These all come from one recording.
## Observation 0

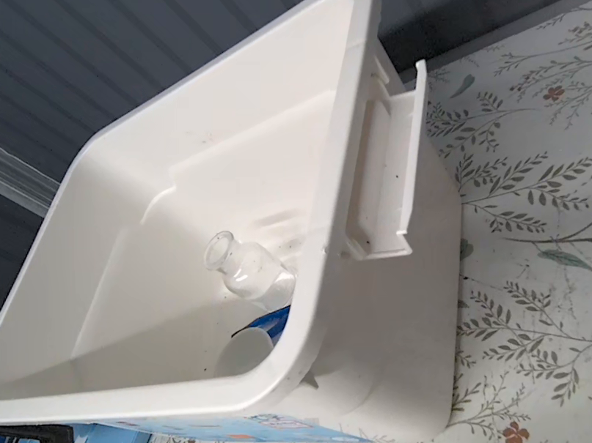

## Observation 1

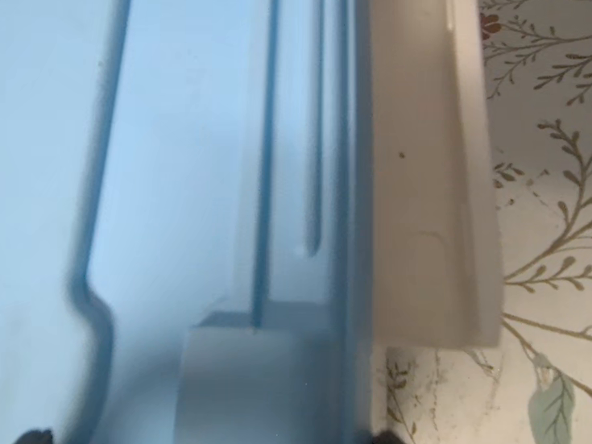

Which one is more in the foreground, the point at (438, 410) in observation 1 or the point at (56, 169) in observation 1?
The point at (56, 169) in observation 1.

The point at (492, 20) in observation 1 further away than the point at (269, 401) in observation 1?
Yes.

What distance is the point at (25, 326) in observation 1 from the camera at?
4.2 inches.

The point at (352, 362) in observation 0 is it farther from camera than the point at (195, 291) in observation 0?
No.

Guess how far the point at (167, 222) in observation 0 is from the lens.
19.4 inches.

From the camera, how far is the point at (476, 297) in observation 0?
12.9 inches.

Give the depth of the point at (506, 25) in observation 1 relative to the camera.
11.1 inches.

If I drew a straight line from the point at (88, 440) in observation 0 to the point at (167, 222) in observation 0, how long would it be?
10.2 inches.

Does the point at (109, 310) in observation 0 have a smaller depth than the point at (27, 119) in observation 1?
No.

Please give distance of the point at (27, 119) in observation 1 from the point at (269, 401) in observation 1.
3.5 inches.

